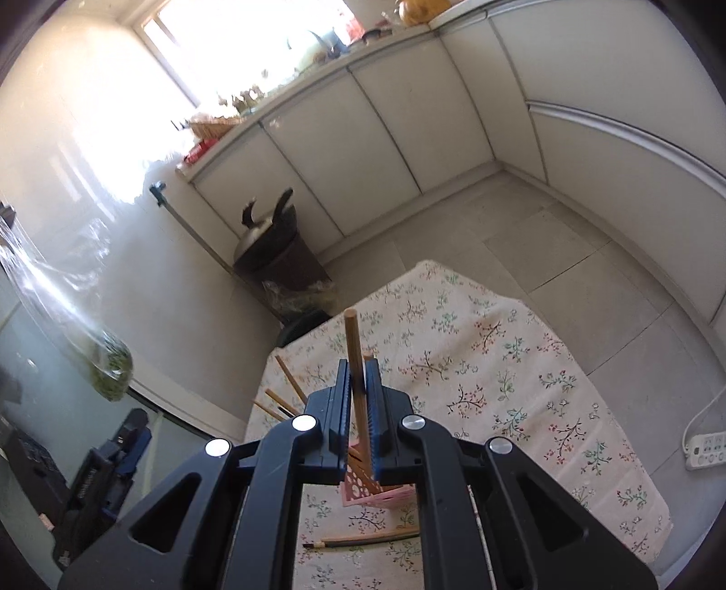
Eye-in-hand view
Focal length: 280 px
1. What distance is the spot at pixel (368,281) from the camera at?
112.0 cm
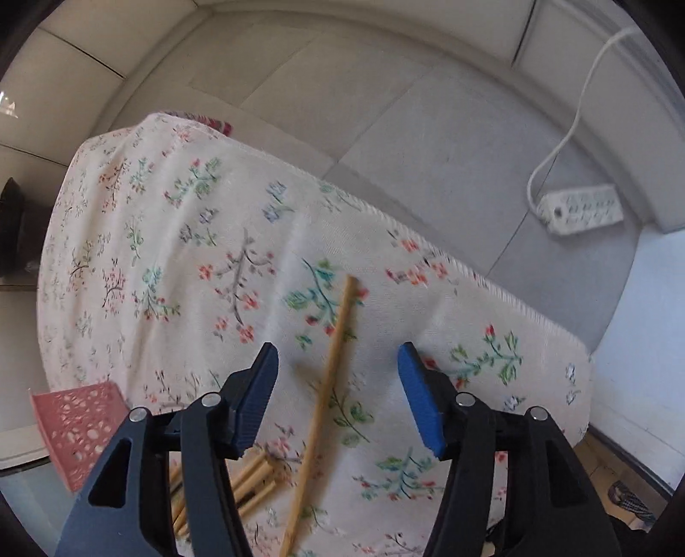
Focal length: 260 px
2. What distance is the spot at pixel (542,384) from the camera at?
11.4 cm
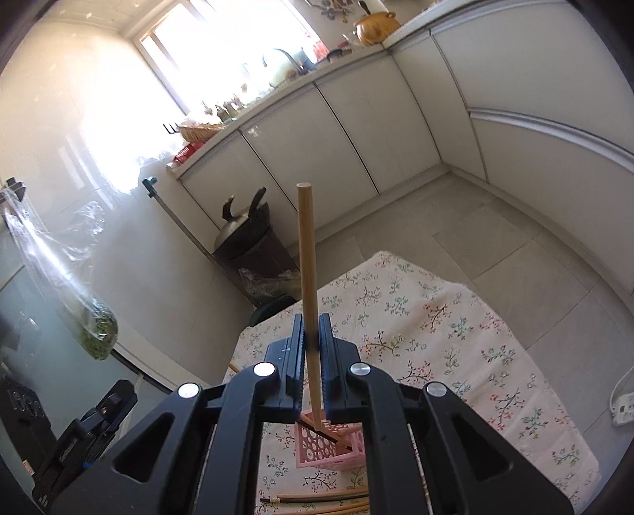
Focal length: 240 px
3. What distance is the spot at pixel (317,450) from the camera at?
24.4 cm
